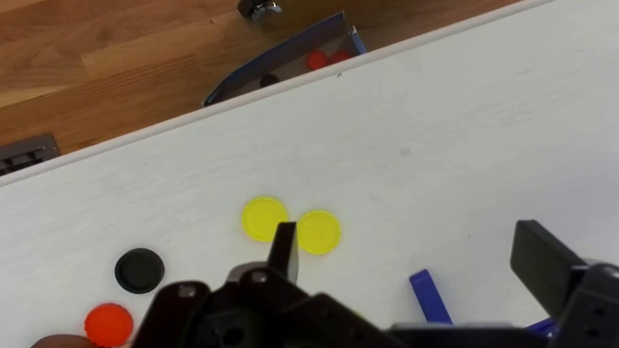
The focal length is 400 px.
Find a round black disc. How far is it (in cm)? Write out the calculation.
Position in the image: (140, 264)
Endpoints: (124, 289), (154, 252)
Apparent span = √((154 − 124)² + (289 − 252)²) = 48 px
Real span ≈ 3.3 cm
Distance from the camera = focal length × real span / apparent span = 400 × 3.3 / 48 = 27.5 cm
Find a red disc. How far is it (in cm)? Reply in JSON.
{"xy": [316, 57], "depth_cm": 65.4}
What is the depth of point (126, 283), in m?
0.281
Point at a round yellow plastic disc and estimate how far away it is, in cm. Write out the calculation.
Position in the image: (265, 214)
Endpoints: (248, 235), (276, 199)
Apparent span = √((276 − 248)² + (235 − 199)²) = 46 px
Real span ≈ 3.2 cm
Distance from the camera = focal length × real span / apparent span = 400 × 3.2 / 46 = 27.8 cm
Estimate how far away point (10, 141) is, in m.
0.916
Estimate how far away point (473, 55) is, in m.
0.267
